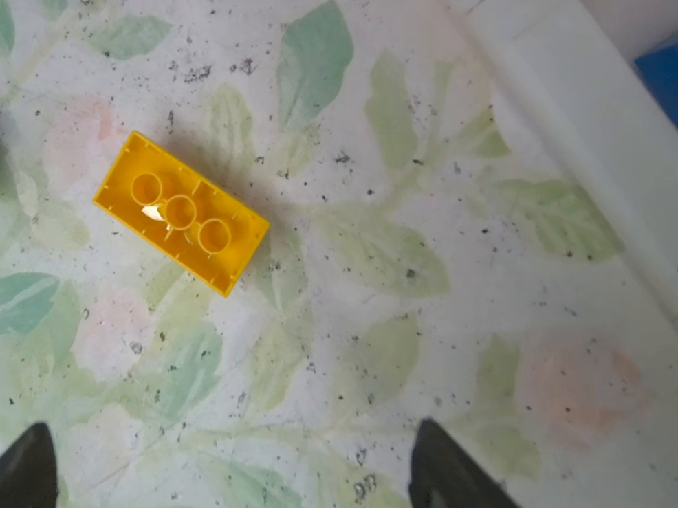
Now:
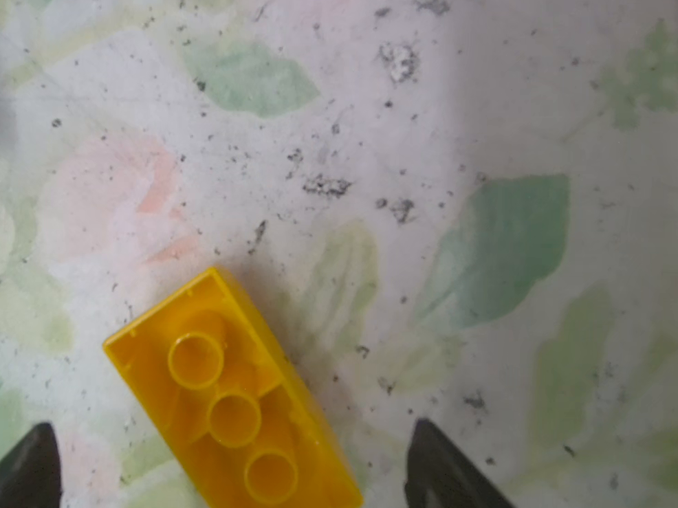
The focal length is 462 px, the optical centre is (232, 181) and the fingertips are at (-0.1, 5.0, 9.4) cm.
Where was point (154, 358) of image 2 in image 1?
[124, 197]
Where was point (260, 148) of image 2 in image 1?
[152, 71]
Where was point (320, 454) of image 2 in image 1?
[240, 212]
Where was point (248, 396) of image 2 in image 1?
[184, 195]
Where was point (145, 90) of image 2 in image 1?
[78, 71]
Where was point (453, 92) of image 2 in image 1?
out of view
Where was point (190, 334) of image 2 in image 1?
[138, 174]
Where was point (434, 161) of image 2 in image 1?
[252, 30]
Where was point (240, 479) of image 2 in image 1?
[200, 247]
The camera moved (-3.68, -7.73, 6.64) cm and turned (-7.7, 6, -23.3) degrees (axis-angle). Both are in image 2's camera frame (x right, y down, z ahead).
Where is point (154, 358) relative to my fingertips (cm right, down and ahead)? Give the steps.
Same point in image 1: (124, 197)
Lens distortion: small
Corrected for the turn = (124, 197) rotated by (7.7, -6, 23.3) degrees = (87, 80)
Disparity in y = 80 − 358 = -278 px
Pixels from centre = 80 − 181 = -101 px
Depth = (focal length × move down − pixels from centre × move ahead) / disparity = (462 × (-7.73) − (-101) × 6.64) / (-278) = (-3571.26 − (-670.64)) / (-278) = -2900.62 / (-278) = 10.4 cm
Right of the camera ≈ -1.8 cm
Down from the camera ≈ 3.7 cm
From the fingertips = (right, down, depth) − fingertips = (-1.8, 3.7, 10.4) − (-0.1, 5.0, 9.4) = (-1.7, -1.3, 1.0) cm
If I closed now, would that point be between the fingertips? maybe
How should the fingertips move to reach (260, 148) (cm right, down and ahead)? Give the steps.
Same point in image 1: (152, 71)
Lens distortion: small
Corrected for the turn = (152, 71) rotated by (7.7, -6, 23.3) degrees = (164, -33)
Disparity in y = -33 − 148 = -181 px
Pixels from centre = -33 − 181 = -214 px
Depth = (focal length × move down − pixels from centre × move ahead) / disparity = (462 × (-7.73) − (-214) × 6.64) / (-181) = (-3571.26 − (-1420.96)) / (-181) = -2150.3 / (-181) = 11.9 cm
Right of the camera = (x − centre x) × depth / focal length = (260 − 232) × 11.9 / 462 = 0.7 cm
Down from the camera = (y − centre y) × depth / focal length = (148 − 181) × 11.9 / 462 = -0.8 cm
From the fingertips = (right, down, depth) − fingertips = (0.7, -0.8, 11.9) − (-0.1, 5.0, 9.4) = (0.8, -5.8, 2.5) cm
If I closed now, would that point be between the fingertips? no
